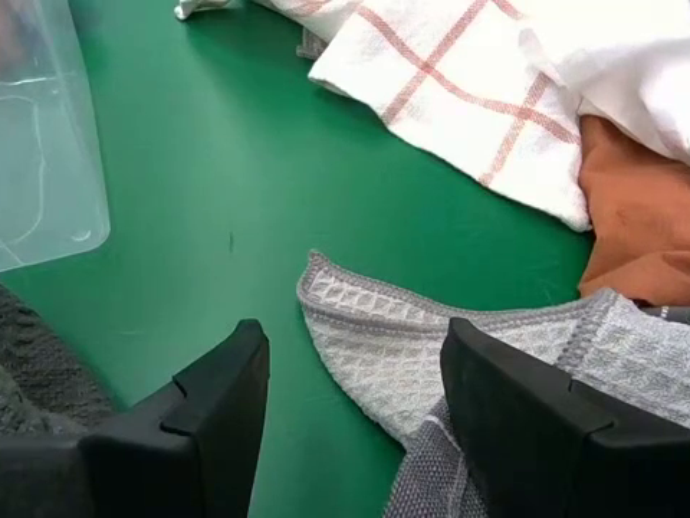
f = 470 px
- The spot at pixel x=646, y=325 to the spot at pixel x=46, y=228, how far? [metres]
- 0.237m
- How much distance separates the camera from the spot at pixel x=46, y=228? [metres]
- 0.206m
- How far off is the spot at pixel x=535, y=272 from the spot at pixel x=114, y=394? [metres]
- 0.185m
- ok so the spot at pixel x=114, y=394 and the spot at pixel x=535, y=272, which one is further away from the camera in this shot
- the spot at pixel x=535, y=272
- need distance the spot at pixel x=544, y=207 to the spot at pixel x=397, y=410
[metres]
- 0.135m
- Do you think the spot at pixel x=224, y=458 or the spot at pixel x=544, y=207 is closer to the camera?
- the spot at pixel x=224, y=458
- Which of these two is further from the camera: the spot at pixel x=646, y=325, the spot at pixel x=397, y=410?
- the spot at pixel x=397, y=410
